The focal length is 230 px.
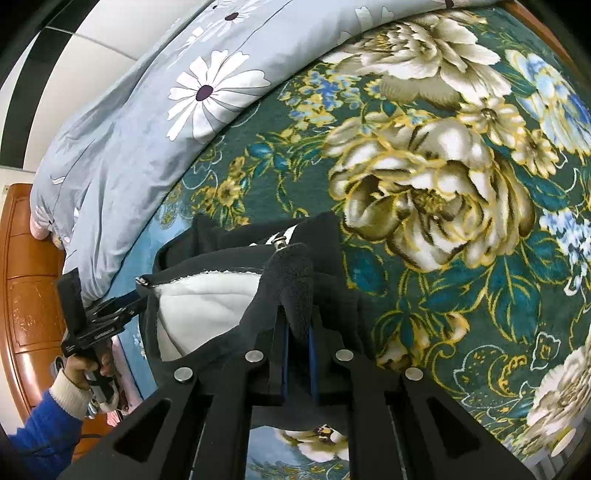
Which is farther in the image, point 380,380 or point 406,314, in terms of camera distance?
point 406,314

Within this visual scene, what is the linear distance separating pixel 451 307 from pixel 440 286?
0.025 m

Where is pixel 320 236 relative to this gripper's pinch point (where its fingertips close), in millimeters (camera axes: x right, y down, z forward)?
(23, -50, 89)

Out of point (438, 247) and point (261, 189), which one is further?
point (261, 189)

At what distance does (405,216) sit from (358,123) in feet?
0.385

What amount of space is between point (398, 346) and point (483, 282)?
107mm

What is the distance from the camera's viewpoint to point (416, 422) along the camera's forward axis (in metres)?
0.044

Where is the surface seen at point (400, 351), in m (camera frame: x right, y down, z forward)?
(0.105, 0.100, 0.195)

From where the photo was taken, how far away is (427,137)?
0.621 feet

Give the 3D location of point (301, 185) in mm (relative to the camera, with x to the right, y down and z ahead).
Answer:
(6, -74, 249)

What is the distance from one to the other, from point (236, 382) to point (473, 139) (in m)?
0.284

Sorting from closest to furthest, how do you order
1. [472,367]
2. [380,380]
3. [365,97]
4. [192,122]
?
[380,380] → [472,367] → [365,97] → [192,122]

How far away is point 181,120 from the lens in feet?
0.955

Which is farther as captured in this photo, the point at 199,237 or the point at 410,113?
the point at 199,237

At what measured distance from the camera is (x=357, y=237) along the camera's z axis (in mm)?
221

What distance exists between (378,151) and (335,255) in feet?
0.392

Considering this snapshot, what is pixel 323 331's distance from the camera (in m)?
0.093

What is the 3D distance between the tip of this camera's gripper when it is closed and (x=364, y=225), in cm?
12.7

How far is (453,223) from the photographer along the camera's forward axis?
0.585 feet

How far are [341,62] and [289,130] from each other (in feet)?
0.432

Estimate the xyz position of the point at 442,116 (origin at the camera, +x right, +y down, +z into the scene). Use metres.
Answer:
(0.162, -0.149, 0.181)

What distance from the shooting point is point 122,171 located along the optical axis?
0.386 meters

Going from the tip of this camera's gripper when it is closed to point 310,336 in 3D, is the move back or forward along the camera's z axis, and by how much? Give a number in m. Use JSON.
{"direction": "back", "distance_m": 0.038}

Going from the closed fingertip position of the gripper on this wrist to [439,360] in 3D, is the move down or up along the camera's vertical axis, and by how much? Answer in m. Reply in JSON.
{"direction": "down", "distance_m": 0.073}

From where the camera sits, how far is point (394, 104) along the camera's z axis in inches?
8.00

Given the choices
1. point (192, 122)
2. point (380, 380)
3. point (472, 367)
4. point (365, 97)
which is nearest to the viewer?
point (380, 380)

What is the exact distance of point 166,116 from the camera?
319 mm
